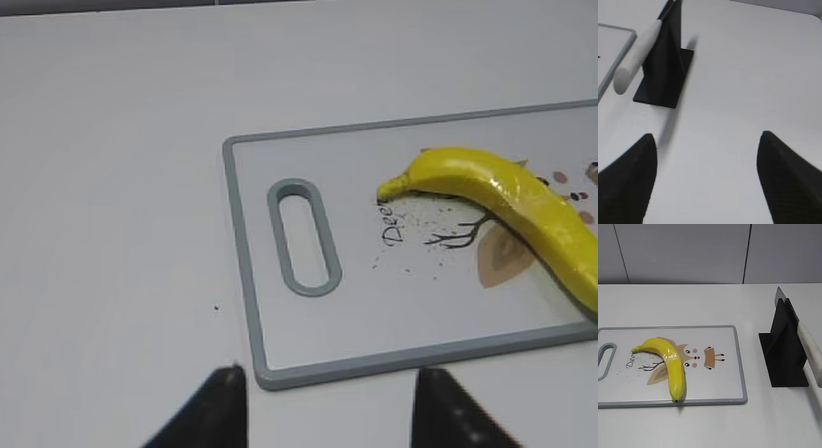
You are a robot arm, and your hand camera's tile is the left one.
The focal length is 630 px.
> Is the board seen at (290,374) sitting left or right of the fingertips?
I'm going with left.
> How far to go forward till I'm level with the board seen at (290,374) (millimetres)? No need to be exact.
217 mm or so.
